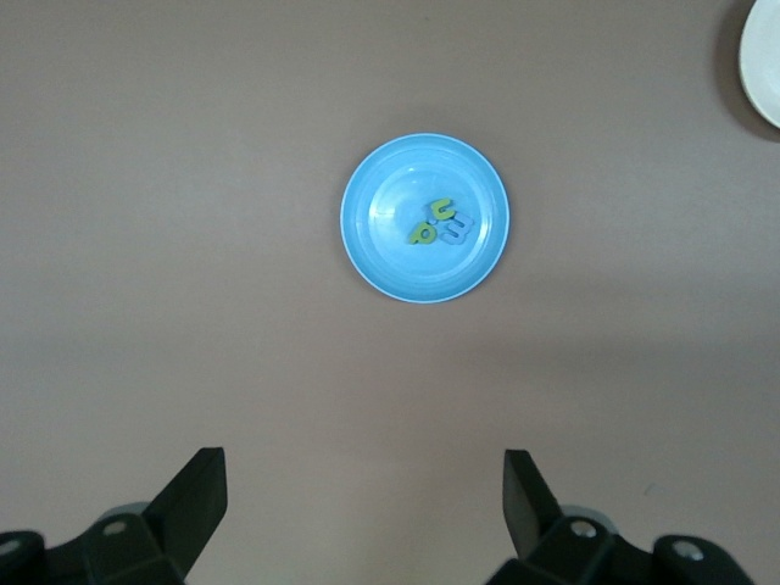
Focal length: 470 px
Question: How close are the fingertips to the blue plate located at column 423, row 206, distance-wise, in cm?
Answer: 44.8

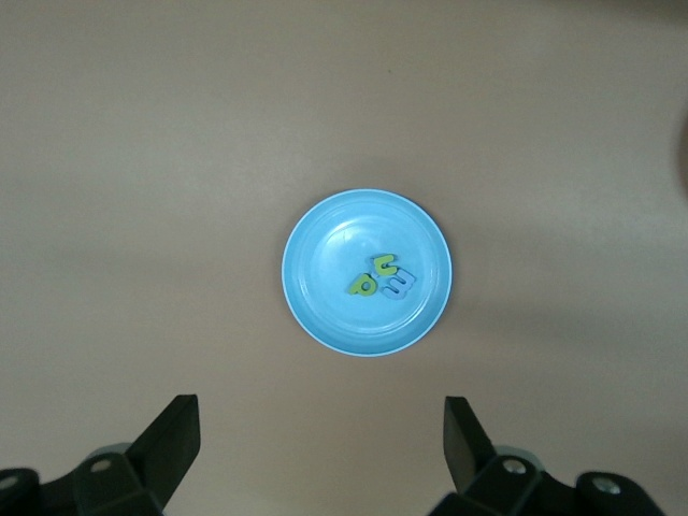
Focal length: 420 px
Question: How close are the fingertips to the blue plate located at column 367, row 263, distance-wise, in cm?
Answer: 34.9

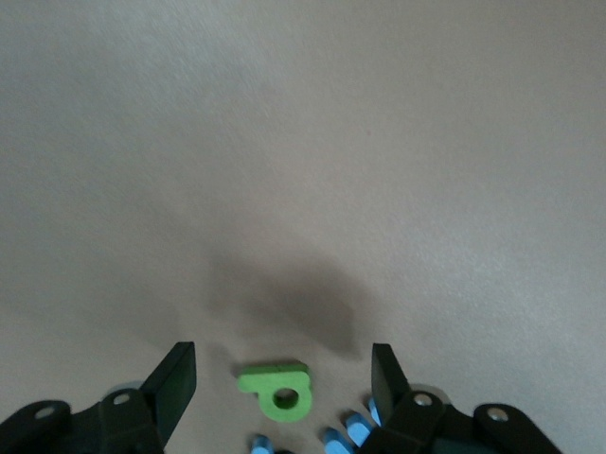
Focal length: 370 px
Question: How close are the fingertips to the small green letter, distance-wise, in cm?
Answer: 0.7

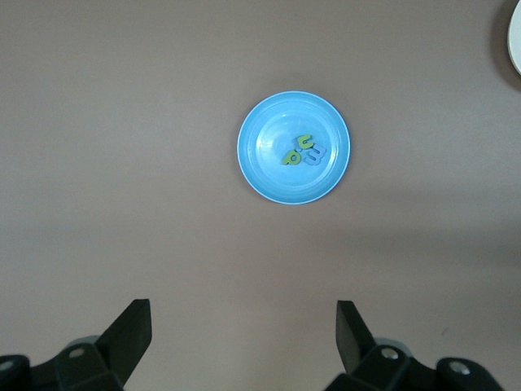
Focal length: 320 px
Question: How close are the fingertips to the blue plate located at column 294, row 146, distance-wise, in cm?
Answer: 44.7

